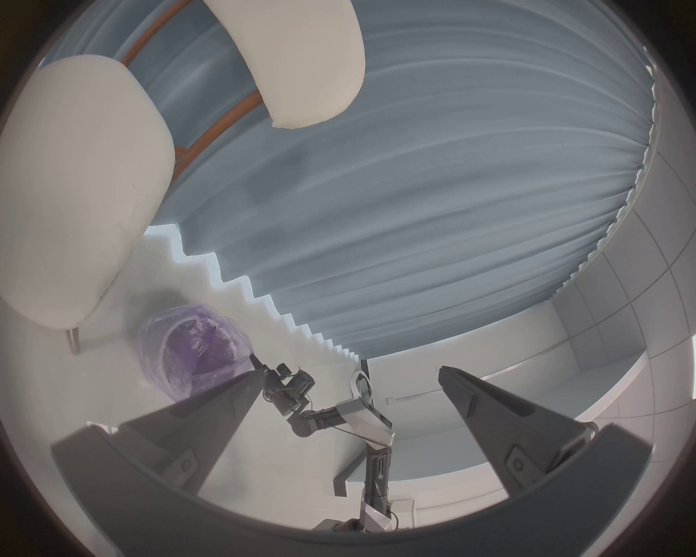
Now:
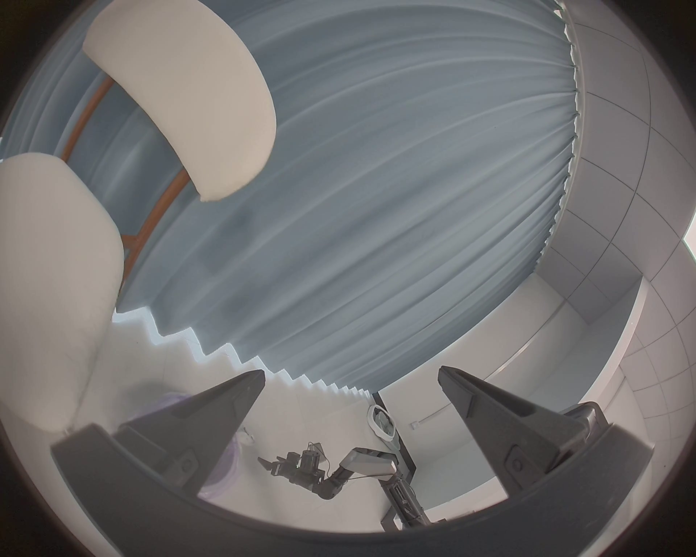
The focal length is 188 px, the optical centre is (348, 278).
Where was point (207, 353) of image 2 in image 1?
[224, 280]
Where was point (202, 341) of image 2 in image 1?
[222, 268]
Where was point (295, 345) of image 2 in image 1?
[308, 293]
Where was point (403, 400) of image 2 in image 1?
[388, 375]
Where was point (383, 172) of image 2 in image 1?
[446, 150]
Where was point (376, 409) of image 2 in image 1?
[360, 375]
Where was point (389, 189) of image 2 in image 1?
[445, 168]
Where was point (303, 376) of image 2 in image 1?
[306, 326]
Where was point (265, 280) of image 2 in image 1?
[300, 223]
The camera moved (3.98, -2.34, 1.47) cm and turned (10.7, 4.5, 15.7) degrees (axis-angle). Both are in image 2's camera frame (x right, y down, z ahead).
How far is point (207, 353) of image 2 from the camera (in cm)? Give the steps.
Match in image 1: (224, 280)
Lens distortion: too large to triangulate
Depth ~ 63.0 cm
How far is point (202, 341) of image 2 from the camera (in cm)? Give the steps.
Match in image 1: (222, 268)
Lens distortion: too large to triangulate
Depth ~ 63.0 cm
